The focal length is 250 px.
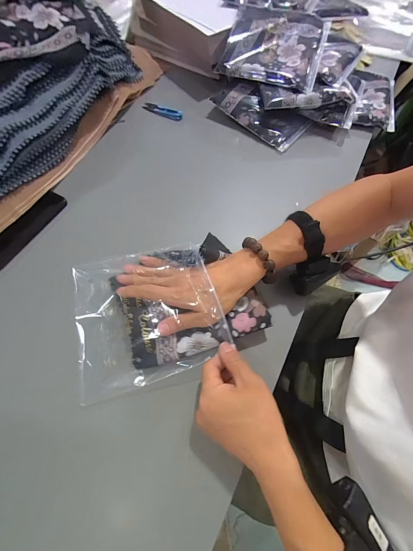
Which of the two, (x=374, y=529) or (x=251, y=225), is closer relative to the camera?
(x=374, y=529)

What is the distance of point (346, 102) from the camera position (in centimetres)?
50.8

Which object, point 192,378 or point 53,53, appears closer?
point 192,378

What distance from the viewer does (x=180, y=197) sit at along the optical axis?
543 millimetres

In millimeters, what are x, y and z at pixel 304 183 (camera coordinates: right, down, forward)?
(207, -195, 533)

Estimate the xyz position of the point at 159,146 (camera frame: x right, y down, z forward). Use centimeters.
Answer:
(-10.0, -27.5, 53.7)

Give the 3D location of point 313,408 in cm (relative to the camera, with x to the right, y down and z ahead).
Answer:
(16.9, 21.0, 39.8)

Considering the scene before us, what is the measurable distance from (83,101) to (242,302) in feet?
1.60

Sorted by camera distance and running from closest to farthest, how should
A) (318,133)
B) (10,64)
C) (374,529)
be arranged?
1. (374,529)
2. (10,64)
3. (318,133)

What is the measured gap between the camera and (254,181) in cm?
52.9

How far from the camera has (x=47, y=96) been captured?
1.467 ft

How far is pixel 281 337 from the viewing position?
360mm

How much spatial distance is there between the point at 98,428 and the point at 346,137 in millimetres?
707

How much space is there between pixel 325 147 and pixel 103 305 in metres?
0.53

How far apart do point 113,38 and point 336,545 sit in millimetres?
847

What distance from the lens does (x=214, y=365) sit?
11.94 inches

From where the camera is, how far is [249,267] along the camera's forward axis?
32.4cm

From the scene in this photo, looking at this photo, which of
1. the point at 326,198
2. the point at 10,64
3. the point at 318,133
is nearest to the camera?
the point at 326,198

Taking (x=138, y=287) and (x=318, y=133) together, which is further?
(x=318, y=133)

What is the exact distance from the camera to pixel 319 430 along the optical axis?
14.40 inches

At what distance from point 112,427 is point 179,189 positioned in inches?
17.56

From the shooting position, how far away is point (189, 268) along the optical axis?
347 millimetres

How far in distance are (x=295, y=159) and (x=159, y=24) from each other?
485 millimetres
